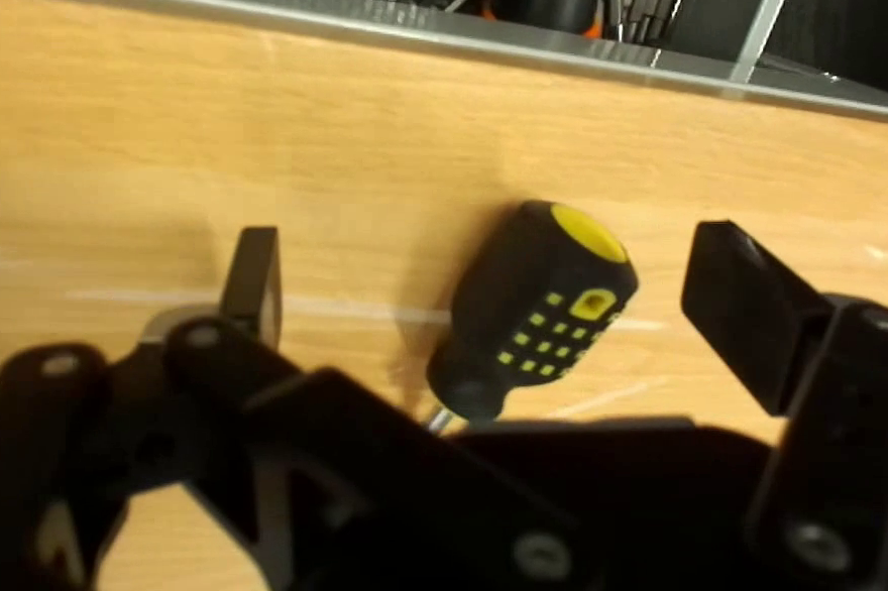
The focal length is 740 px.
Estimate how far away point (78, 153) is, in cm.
15.3
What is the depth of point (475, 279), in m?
0.197
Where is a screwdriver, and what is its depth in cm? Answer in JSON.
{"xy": [524, 319], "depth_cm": 18.6}
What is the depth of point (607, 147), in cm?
19.5
